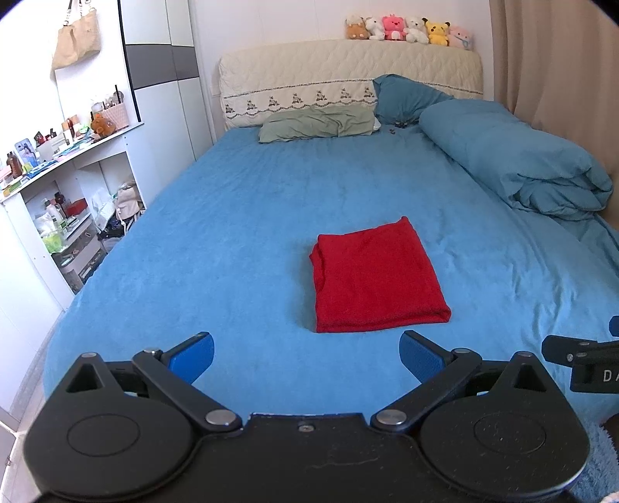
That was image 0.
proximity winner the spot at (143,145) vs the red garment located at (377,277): the red garment located at (377,277)
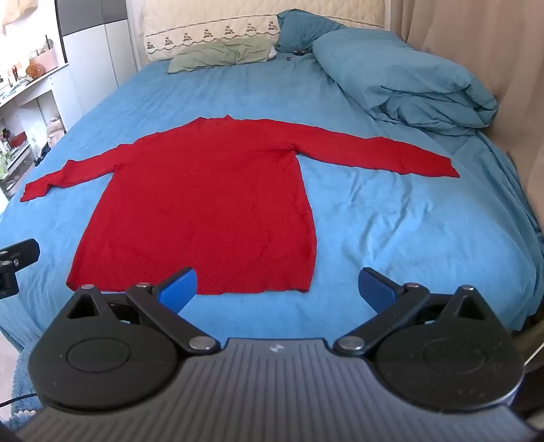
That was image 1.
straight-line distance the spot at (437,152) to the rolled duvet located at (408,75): 22.4 centimeters
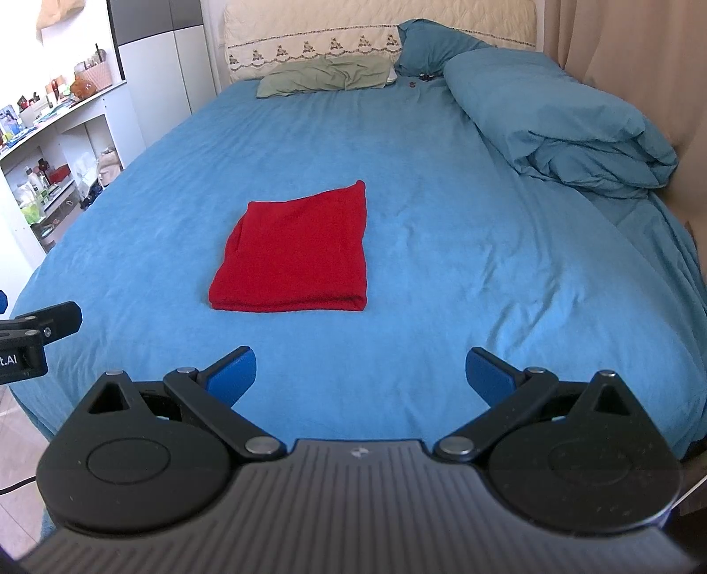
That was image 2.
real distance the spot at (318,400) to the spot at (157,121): 141.0 centimeters
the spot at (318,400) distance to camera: 34.9 centimeters
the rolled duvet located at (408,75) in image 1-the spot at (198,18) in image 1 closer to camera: the rolled duvet located at (408,75) in image 1
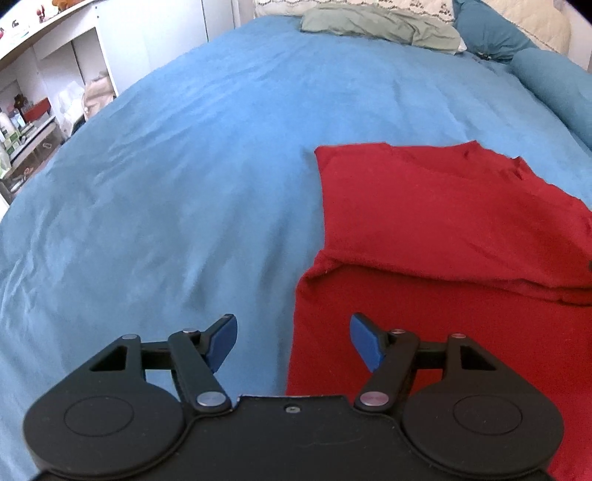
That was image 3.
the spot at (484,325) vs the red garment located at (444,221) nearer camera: the spot at (484,325)
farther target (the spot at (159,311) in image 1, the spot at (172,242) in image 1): the spot at (172,242) in image 1
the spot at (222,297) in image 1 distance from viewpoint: 31.0 centimeters
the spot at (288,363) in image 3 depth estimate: 15.7 centimeters
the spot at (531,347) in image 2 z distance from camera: 37.3 centimeters
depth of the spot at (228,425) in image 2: 6.5 centimeters
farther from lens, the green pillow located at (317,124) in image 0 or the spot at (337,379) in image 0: the green pillow located at (317,124) in image 0
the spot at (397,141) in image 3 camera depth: 29.0 centimeters
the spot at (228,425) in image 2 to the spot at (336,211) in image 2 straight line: 54.6 centimeters
